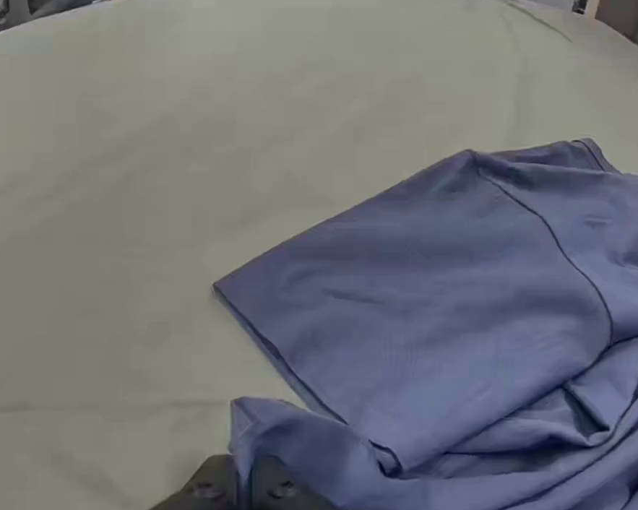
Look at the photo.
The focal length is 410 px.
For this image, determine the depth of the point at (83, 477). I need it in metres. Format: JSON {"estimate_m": 0.141}
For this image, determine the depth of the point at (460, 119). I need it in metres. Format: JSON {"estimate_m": 0.362}
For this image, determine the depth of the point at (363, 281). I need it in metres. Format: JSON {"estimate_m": 0.222}
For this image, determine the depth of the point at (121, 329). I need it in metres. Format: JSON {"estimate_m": 0.193}
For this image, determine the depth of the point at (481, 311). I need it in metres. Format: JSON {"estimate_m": 0.213}
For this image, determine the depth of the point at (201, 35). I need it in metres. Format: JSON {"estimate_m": 0.470}
